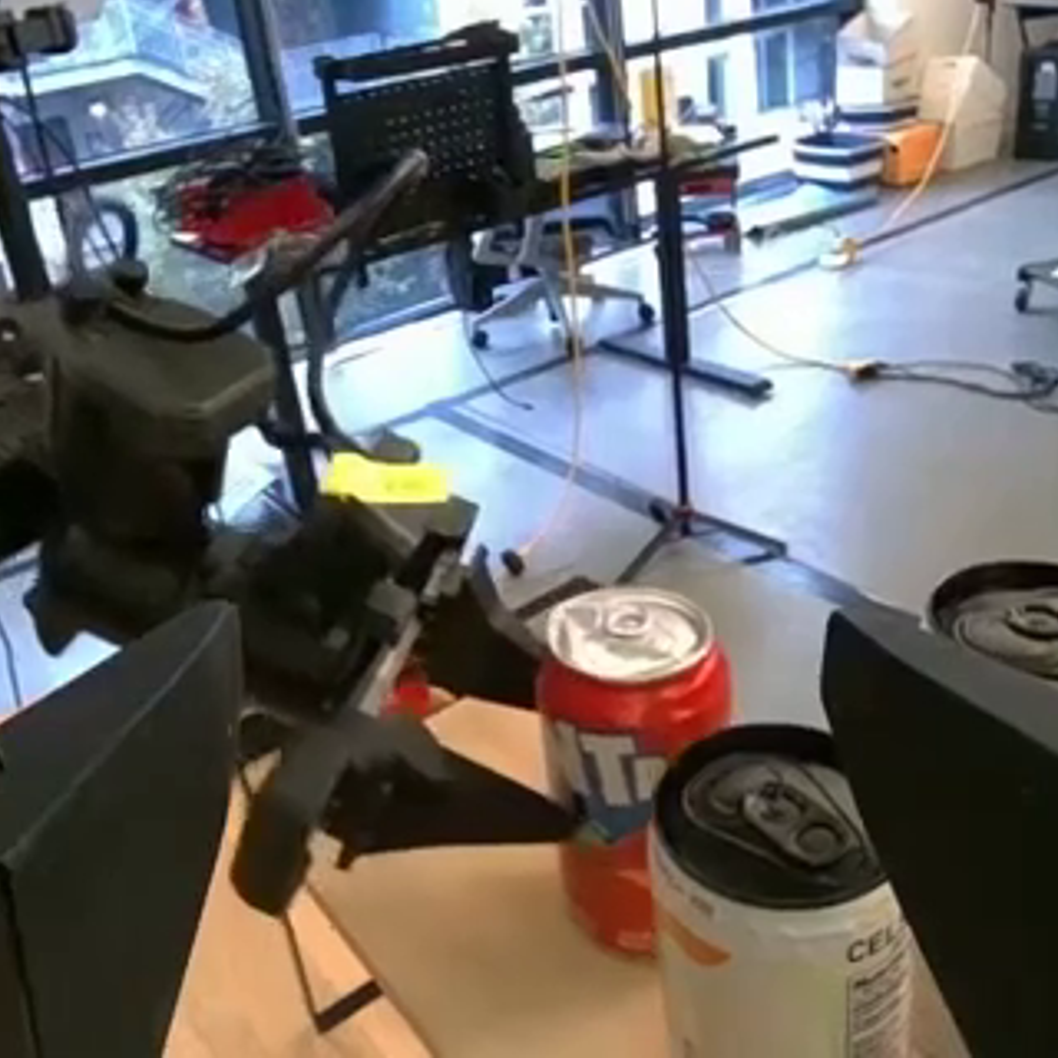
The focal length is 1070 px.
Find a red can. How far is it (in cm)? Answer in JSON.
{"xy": [633, 682], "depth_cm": 33.7}
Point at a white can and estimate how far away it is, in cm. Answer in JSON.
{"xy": [1029, 613], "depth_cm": 27.9}
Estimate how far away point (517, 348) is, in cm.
400.4
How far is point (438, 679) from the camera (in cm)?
42.8
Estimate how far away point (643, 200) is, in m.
3.801
